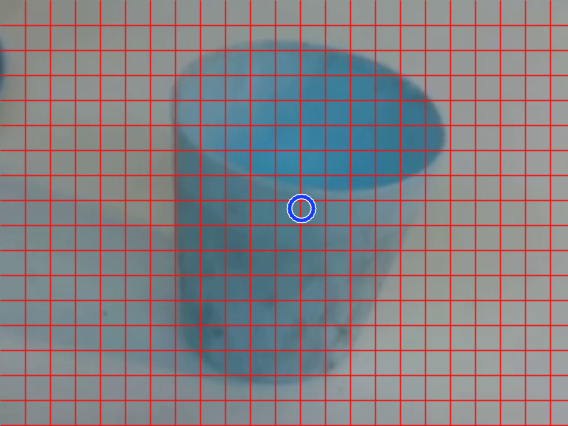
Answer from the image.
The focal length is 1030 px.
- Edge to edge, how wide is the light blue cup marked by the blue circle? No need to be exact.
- Around 0.07 m, I'd say.
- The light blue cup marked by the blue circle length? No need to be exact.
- Best guess, 0.11 m.
